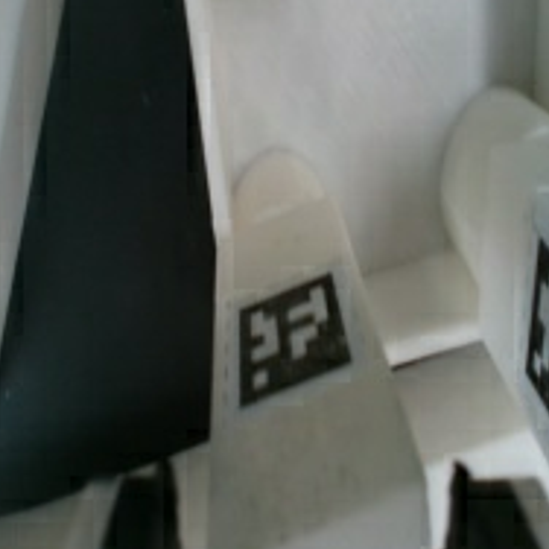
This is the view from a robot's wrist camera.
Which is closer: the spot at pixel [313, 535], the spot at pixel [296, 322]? the spot at pixel [313, 535]
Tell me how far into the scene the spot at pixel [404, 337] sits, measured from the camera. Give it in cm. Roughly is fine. 13 centimeters
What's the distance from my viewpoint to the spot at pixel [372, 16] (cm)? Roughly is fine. 13 centimeters
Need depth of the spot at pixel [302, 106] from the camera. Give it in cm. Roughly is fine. 14 centimeters
